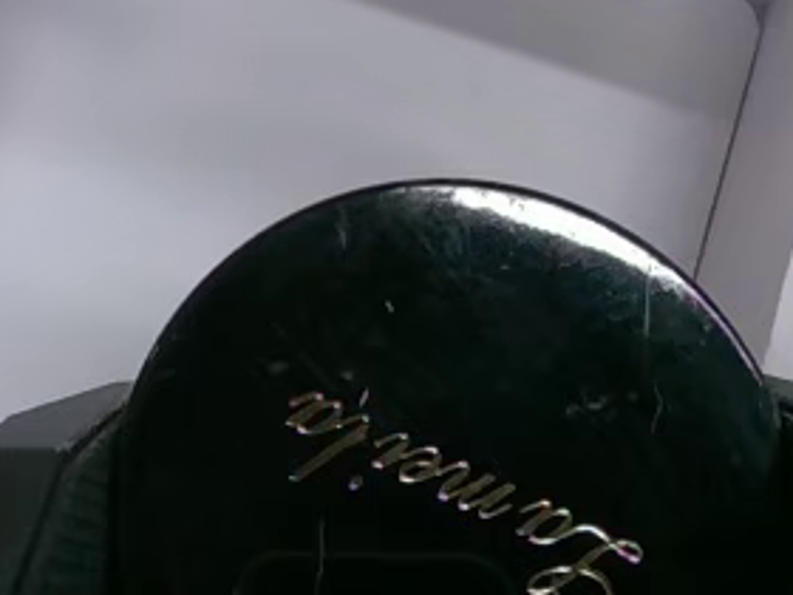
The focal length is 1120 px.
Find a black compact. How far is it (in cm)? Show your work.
Location: (457, 539)
Edge pixels: (117, 528), (788, 528)
Size in pixels = 788 - 117 = 671 px
Real size ≈ 4.7 cm
Depth = focal length · real size / size in pixels = 1120 · 4.7 / 671 = 7.8 cm
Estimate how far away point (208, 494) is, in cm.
7.8
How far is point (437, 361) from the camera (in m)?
0.078
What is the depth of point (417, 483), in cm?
7.7
